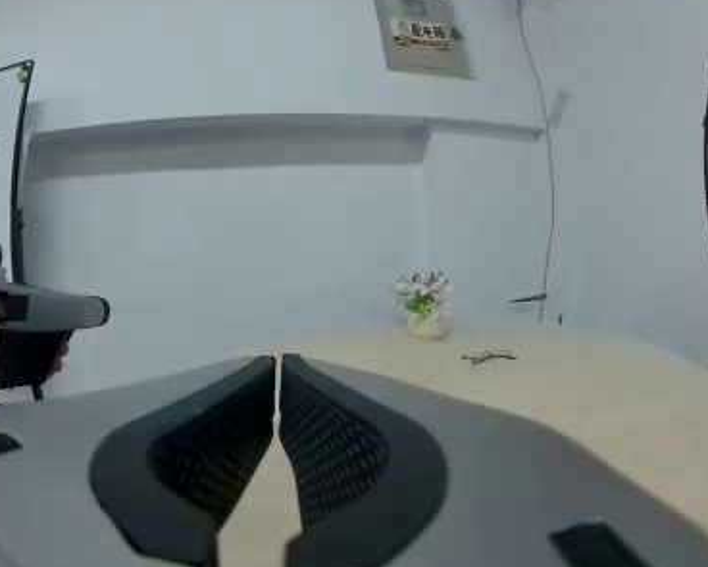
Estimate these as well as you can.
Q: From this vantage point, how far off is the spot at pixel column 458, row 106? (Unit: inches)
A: The camera sees the spot at pixel column 458, row 106 at a depth of 42.6 in.
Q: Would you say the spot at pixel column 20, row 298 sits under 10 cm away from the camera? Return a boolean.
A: false
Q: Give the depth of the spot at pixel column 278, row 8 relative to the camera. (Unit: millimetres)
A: Along the camera's viewing axis, the spot at pixel column 278, row 8 is 802 mm out.
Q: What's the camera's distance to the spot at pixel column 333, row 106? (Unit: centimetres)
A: The camera sees the spot at pixel column 333, row 106 at a depth of 93.1 cm.
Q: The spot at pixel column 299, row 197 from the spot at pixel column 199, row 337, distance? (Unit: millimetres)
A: Straight-line distance, the spot at pixel column 299, row 197 to the spot at pixel column 199, row 337: 696 mm.
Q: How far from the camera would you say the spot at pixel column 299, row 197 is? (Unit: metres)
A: The spot at pixel column 299, row 197 is at a depth of 1.094 m.
